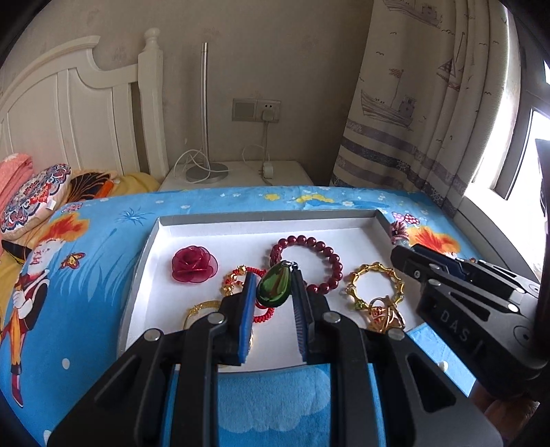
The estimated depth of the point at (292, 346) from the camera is 0.153 meters.
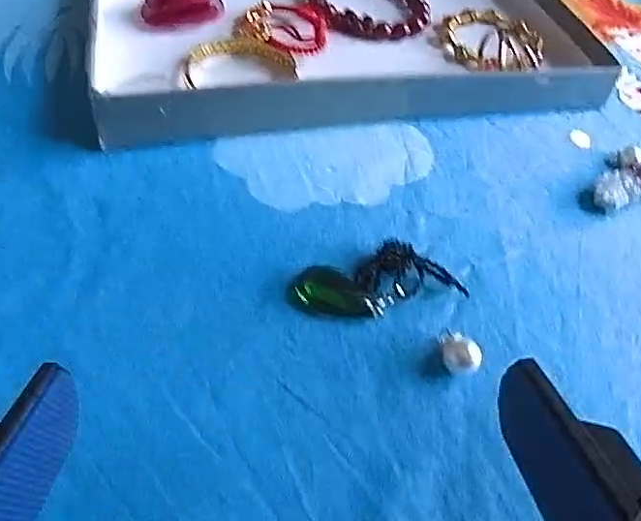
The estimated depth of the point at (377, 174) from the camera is 0.270 meters.
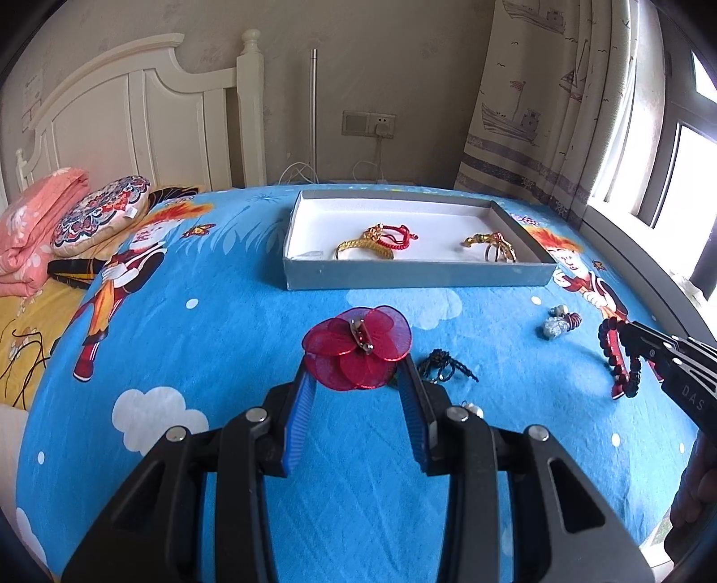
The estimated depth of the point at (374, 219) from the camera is 0.349 meters.
